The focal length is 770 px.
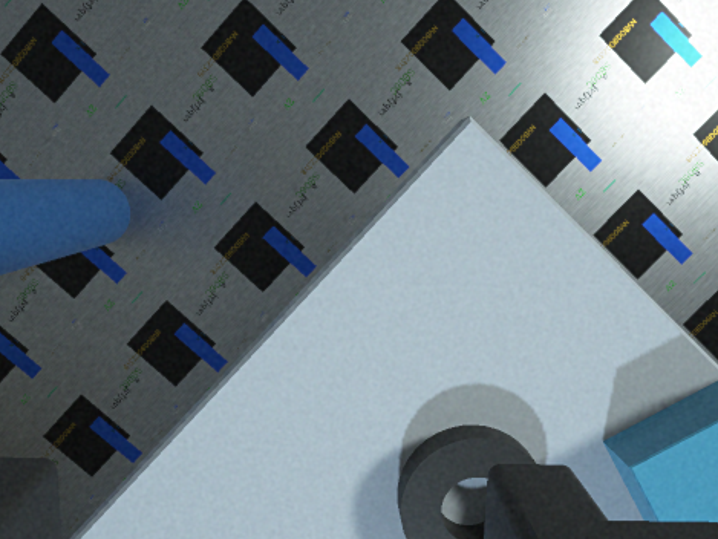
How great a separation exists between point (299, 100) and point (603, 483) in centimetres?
79.0

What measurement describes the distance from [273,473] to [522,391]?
0.123m

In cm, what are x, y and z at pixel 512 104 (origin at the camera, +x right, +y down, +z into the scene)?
(20.7, -22.1, 106.5)

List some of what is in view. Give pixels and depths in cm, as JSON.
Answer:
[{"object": "box", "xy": [711, 464], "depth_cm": 32.8}]

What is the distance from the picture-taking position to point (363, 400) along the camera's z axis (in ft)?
1.162

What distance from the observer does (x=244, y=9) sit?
103.8cm

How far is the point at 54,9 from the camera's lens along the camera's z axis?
3.377 feet

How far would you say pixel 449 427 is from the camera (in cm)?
35.7

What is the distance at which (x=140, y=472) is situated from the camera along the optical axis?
0.355 m

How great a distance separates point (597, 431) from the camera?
360 mm

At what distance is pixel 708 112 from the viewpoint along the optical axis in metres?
1.076

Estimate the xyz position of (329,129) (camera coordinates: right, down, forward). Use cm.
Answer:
(-4.0, -18.9, 106.0)

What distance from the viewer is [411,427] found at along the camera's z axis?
357 mm
